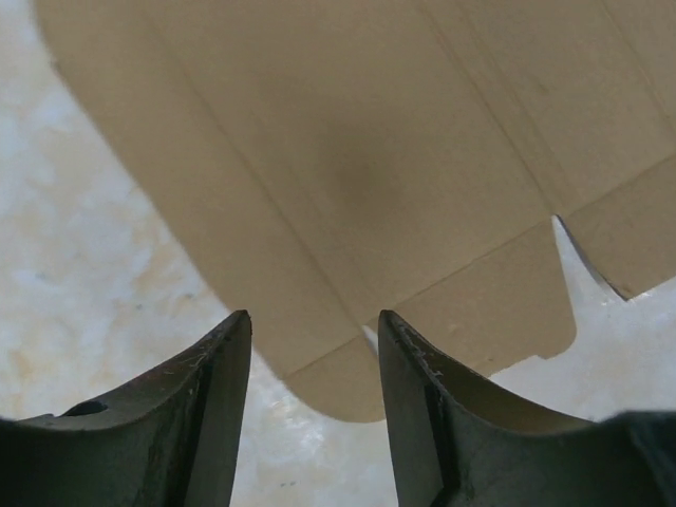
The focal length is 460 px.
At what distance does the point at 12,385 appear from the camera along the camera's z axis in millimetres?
253

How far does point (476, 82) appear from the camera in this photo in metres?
0.176

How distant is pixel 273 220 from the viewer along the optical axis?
20.3cm

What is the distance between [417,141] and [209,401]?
0.439 ft

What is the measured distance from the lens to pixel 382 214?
194 millimetres

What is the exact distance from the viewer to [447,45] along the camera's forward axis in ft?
0.575

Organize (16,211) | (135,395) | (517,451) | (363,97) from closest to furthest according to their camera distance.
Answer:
(517,451) → (135,395) → (363,97) → (16,211)

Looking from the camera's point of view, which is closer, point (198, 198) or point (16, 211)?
point (198, 198)

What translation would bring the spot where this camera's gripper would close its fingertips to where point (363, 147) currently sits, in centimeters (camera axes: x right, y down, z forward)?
(1.8, -6.5, 4.0)

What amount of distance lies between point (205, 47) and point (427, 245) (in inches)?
4.96

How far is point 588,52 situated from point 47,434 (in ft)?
0.640

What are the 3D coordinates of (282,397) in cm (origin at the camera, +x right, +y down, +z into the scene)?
(-2.7, 7.0, 22.2)

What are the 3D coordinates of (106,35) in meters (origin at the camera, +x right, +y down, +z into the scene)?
(-0.103, -0.097, 0.199)

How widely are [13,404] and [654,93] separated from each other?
0.347 m

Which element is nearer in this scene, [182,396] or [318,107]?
[182,396]

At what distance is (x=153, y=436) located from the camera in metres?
0.061

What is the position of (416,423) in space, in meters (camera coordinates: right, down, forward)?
(0.016, 0.033, 0.090)

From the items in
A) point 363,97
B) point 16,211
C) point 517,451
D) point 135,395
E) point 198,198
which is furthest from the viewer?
point 16,211

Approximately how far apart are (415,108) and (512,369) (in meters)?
0.117

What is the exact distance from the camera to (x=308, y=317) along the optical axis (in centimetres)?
21.0

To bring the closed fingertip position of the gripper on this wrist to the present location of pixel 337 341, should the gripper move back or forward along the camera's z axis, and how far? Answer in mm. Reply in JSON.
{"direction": "forward", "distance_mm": 61}

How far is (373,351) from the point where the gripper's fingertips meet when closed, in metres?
0.068

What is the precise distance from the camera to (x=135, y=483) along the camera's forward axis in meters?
0.055

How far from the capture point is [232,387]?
0.112 metres

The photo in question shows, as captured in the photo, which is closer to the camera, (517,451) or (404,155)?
(517,451)

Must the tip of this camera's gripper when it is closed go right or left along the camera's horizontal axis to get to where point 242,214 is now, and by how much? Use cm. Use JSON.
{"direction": "left", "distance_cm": 3.6}

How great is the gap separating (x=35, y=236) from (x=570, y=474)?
25.9 centimetres
